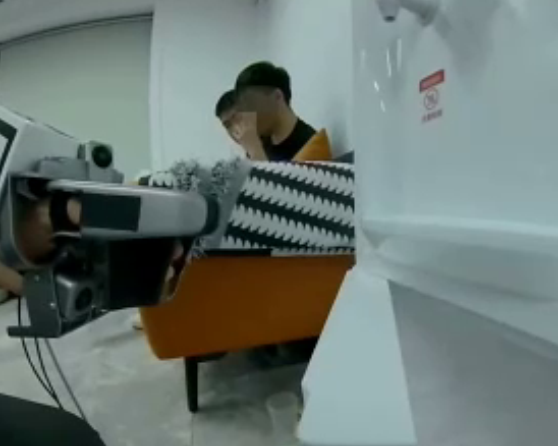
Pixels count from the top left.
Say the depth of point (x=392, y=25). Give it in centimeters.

Somewhere near 30.1 cm.

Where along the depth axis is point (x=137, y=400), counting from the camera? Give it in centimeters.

About 76.9 cm.

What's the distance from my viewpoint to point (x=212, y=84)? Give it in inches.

It's roughly 116.6 in from the lens.

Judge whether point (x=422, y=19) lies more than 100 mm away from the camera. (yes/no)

yes

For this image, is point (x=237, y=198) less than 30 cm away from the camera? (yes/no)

no

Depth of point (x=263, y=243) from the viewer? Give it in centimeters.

Close to 63.5 cm.

